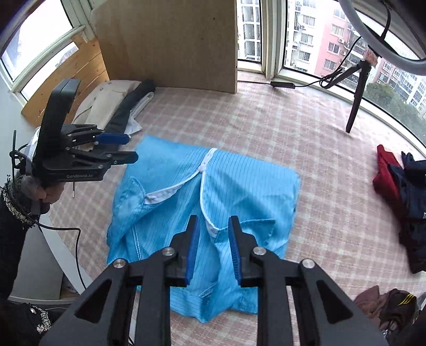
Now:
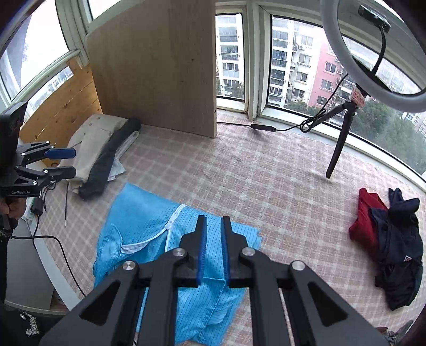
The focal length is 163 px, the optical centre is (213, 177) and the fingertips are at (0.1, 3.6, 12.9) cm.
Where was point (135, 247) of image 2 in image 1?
[164, 194]
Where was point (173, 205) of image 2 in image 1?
[204, 149]
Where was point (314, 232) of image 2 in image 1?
[344, 180]
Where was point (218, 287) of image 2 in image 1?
[266, 230]
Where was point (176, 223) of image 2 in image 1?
[210, 165]
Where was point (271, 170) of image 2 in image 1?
[296, 121]
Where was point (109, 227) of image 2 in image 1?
[127, 181]
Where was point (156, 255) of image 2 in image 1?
[188, 203]
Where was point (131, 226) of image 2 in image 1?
[156, 175]
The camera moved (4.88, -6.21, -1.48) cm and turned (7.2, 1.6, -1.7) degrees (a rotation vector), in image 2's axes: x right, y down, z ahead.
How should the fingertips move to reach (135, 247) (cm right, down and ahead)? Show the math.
Same point in image 1: (164, 194)
Lens distortion: too large to triangulate
Depth by eye ≈ 22.1 cm
Right of the camera ≈ -12.3 cm
Down from the camera ≈ 11.0 cm
Offset = (right, down, depth) - fingertips = (-12.3, 11.0, 22.1) - (0.1, 3.6, 12.9) = (-12.4, 7.4, 9.2) cm
Would closing now pinch that exact spot? no
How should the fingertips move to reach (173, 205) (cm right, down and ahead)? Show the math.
Same point in image 1: (204, 149)
Lens distortion: small
Without the rotation = (204, 149) rotated by (-7.2, -1.6, 1.7) degrees = (200, 169)
Disparity in y = 169 - 205 = -36 px
Pixels from centre = 169 - 177 = -8 px
Depth = (focal length * move down - pixels from centre * move ahead) / disparity = (163 * (-6.21) - (-8) * (-1.48)) / (-36) = (-1012.23 - 11.84) / (-36) = -1024.07 / (-36) = 28.4 cm
Right of the camera = (x - centre x) * depth / focal length = (173 - 213) * 28.4 / 163 = -7.0 cm
Down from the camera = (y - centre y) * depth / focal length = (205 - 177) * 28.4 / 163 = 4.9 cm
Offset = (right, down, depth) - fingertips = (-7.0, 4.9, 28.4) - (0.1, 3.6, 12.9) = (-7.1, 1.3, 15.5) cm
Would closing now pinch that exact spot? no
